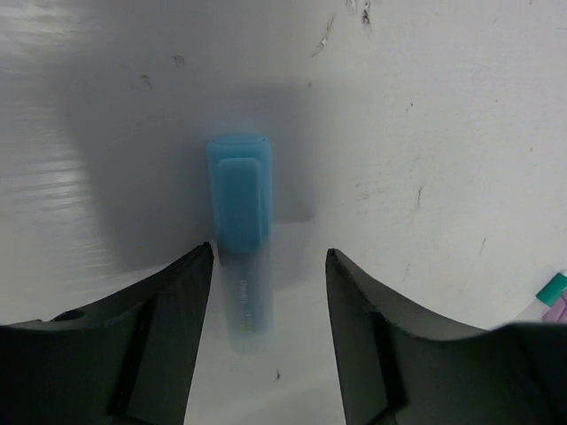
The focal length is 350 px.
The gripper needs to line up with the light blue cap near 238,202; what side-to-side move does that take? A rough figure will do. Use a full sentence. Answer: Measured sideways from the fingers, the position of the light blue cap near 238,202 is 1 cm to the left.
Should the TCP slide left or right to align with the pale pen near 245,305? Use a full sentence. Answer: To center on the pale pen near 245,305, the arm must translate left.
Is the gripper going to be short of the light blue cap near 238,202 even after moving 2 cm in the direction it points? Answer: No.
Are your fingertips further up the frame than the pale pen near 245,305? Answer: Yes.
